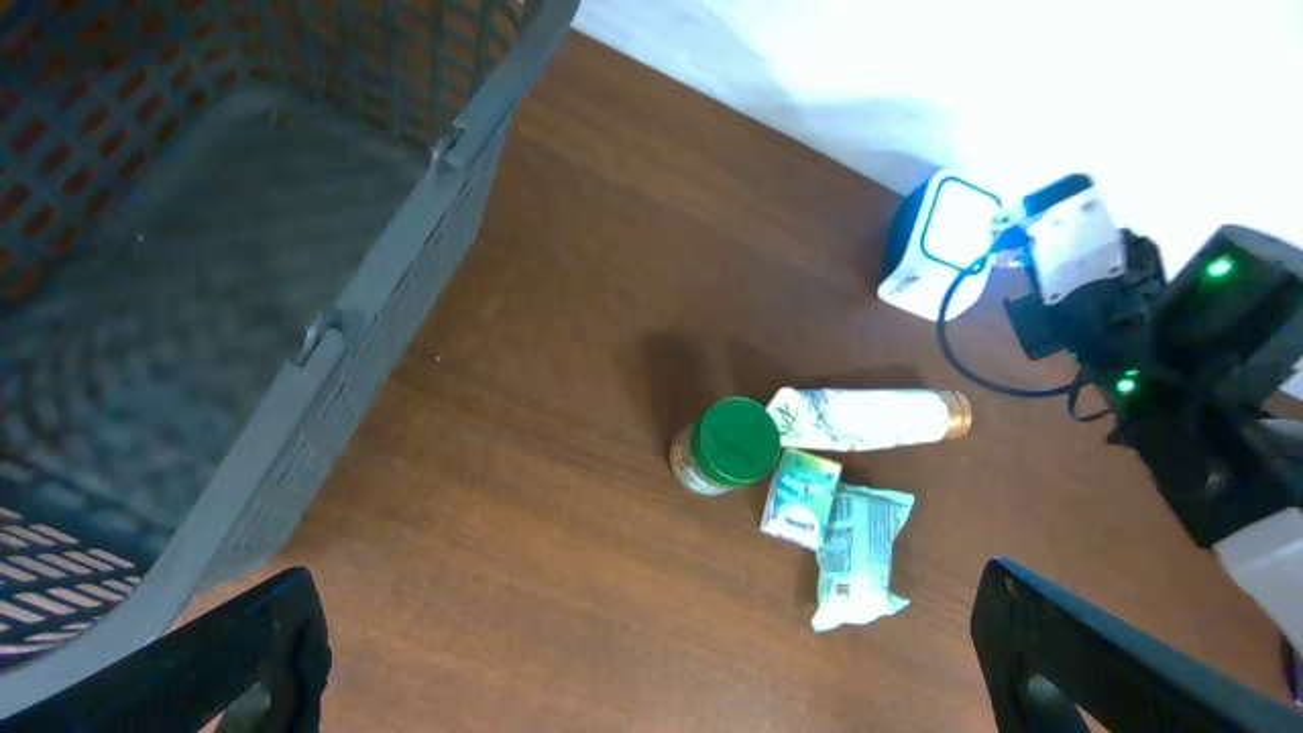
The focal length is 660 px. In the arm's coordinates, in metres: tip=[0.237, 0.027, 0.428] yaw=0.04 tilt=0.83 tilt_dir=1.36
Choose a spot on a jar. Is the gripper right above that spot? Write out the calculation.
Jar: pixel (725, 448)
Going straight down, the gripper lands at: (494, 600)
Offset right in the picture: about 0.157 m
Offset up in the picture: about 0.112 m
Picture right, in the arm's axes = (cos(yaw), sin(yaw)) = (cos(0.04), sin(0.04)) = (0.999, 0.040)
Picture up, in the arm's axes = (-sin(yaw), cos(yaw)) = (-0.040, 0.999)
Move = offset right * picture right + offset up * picture up = 0.157 * (0.999, 0.040) + 0.112 * (-0.040, 0.999) = (0.152, 0.118) m
Goal = tip + move = (0.237, 0.027) + (0.152, 0.118) = (0.389, 0.145) m
Distance to move = sqrt(0.152^2 + 0.118^2) = 0.192 m
Lined up (within 0.02 m)? 0.192 >= 0.02, so no
